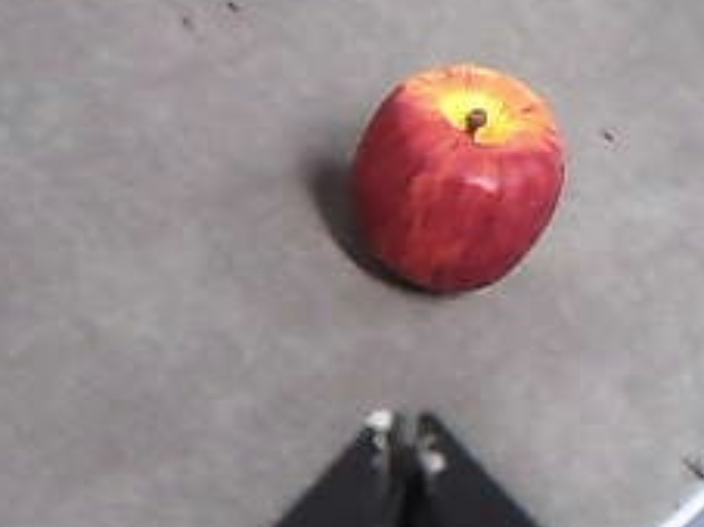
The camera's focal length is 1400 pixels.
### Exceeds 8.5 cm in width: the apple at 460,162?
no

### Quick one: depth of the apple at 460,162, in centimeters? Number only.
44.8

